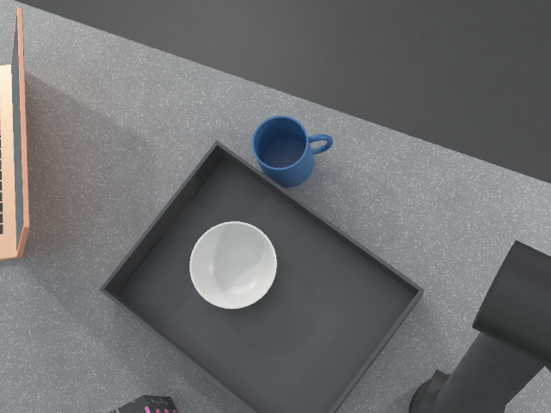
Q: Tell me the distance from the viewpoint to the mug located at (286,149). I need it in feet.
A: 4.8
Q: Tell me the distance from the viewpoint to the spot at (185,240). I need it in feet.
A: 4.7
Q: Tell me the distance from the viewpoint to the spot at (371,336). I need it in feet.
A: 4.5
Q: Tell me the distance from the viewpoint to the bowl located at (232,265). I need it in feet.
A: 4.7
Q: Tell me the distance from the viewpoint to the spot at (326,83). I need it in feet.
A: 7.8
